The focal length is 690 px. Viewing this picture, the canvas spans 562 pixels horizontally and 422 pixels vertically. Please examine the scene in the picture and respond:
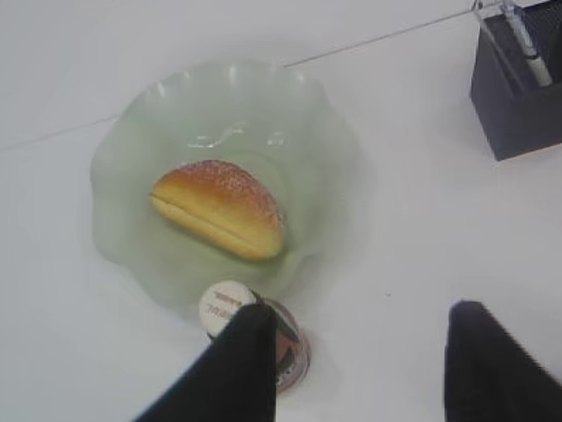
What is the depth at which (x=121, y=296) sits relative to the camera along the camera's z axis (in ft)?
1.953

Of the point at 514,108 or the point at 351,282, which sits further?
the point at 351,282

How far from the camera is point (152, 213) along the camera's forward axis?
58.6cm

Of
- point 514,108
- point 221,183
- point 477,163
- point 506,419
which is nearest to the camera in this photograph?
point 506,419

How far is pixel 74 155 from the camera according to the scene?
2.151 ft

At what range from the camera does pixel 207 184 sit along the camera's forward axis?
0.544 meters

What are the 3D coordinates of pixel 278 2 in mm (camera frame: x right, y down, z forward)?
(-3, -207, 684)

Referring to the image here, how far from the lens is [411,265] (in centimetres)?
56.0

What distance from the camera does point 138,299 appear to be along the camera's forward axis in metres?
0.592

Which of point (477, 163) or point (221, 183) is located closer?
point (221, 183)

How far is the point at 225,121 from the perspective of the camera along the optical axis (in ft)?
2.031

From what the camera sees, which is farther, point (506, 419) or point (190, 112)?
point (190, 112)

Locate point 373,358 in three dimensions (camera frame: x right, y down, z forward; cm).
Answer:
(7.1, 11.3, 53.8)

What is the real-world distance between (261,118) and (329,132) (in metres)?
0.070

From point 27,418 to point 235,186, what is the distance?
0.239 m

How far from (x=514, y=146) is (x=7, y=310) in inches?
17.34

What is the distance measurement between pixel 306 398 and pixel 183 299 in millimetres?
119

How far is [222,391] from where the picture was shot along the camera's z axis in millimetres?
90

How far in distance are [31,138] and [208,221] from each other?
0.229 metres

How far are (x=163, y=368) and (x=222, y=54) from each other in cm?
29.5

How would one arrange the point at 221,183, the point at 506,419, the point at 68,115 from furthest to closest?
the point at 68,115, the point at 221,183, the point at 506,419

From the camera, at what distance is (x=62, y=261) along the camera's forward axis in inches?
24.29

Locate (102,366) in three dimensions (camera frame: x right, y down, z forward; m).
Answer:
(-0.139, 0.121, 0.576)
